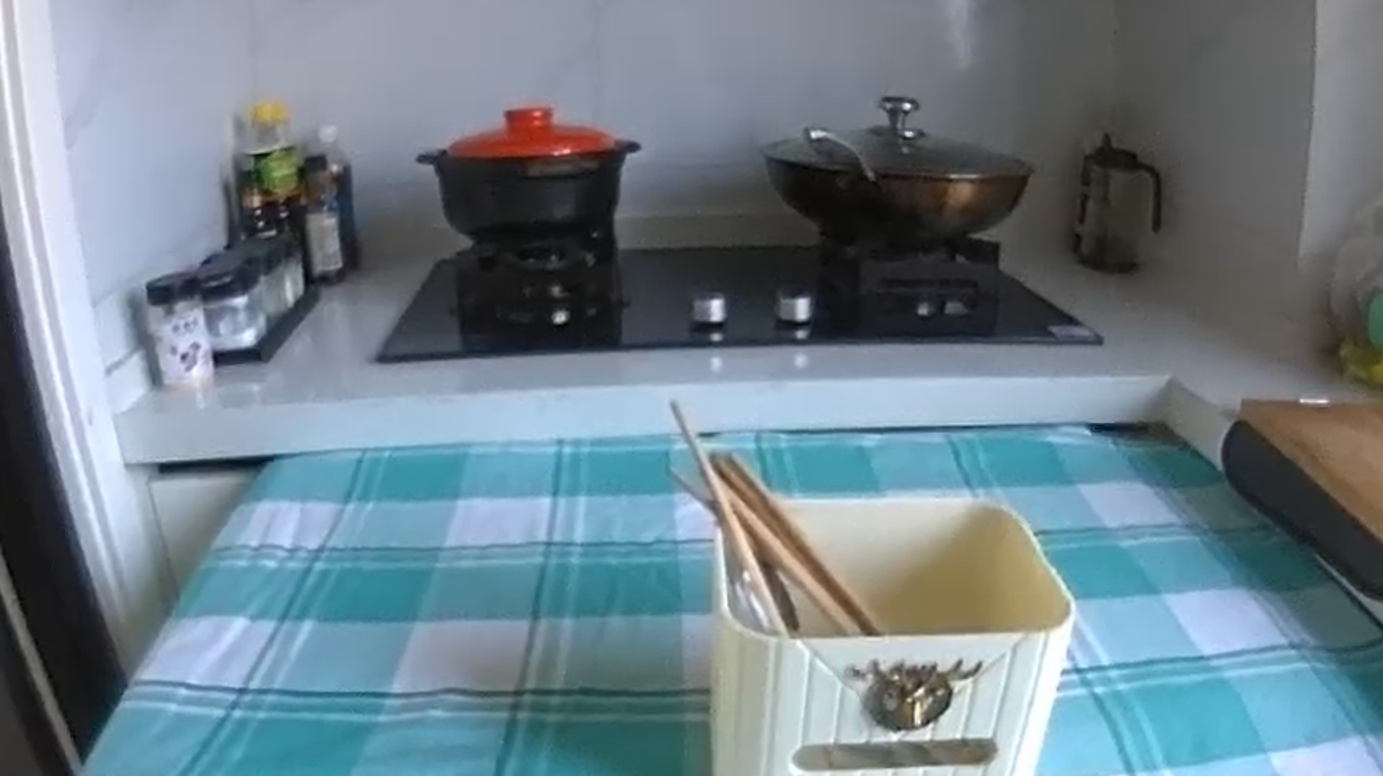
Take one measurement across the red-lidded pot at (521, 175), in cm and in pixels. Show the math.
Actual span ≈ 20.4 cm
Edges: (438, 177), (622, 165)
Span in the image = √((622 − 438)² + (177 − 165)²) = 184 px
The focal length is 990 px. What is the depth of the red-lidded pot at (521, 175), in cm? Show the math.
Depth = focal length × actual span ÷ span in the image = 990 × 20.4 ÷ 184 = 109.8 cm
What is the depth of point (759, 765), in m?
0.434
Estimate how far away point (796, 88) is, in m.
1.262
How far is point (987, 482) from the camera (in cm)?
77.9
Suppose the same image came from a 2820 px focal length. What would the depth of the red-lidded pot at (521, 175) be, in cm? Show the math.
Depth = focal length × actual span ÷ span in the image = 2820 × 20.4 ÷ 184 = 312.7 cm
